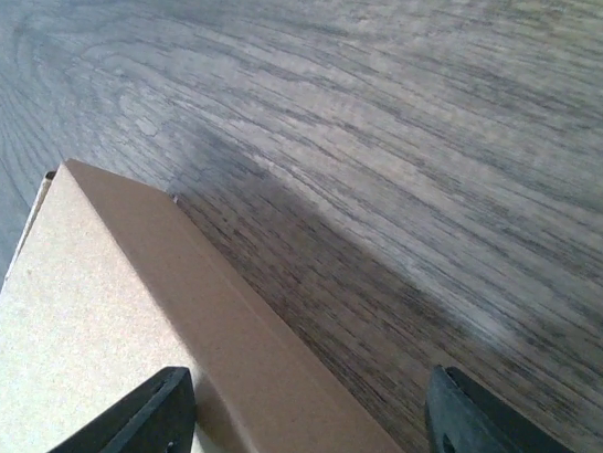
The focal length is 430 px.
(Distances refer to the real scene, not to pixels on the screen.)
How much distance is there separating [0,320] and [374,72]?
0.561 ft

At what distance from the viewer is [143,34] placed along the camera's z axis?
231mm

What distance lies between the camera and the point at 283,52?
163 mm

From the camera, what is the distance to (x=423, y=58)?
4.98 inches

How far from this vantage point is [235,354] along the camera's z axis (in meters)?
0.107

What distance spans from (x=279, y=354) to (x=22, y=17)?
1.278 ft

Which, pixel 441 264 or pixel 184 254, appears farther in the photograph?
pixel 184 254

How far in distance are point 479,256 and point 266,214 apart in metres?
0.077

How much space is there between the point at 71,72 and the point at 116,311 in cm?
23.4

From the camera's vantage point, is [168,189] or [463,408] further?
[168,189]

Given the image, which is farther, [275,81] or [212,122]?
[212,122]

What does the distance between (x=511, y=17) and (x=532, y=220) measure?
5.4 cm

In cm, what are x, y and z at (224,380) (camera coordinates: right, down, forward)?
(-1.7, 3.4, 9.5)

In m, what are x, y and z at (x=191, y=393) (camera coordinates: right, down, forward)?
(-0.024, 0.037, 0.094)

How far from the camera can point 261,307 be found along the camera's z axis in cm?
14.4

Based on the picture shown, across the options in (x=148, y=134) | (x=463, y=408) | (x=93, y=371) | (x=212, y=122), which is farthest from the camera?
(x=148, y=134)

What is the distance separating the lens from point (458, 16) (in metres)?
0.121

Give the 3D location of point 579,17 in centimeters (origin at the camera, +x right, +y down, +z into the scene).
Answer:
(6.6, -5.0, 10.2)

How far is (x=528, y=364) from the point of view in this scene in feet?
0.327

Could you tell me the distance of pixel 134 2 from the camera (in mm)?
241

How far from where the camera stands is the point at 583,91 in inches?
3.92

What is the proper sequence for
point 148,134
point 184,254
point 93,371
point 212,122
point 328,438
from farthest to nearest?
1. point 148,134
2. point 212,122
3. point 184,254
4. point 93,371
5. point 328,438

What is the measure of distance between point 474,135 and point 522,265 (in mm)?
36
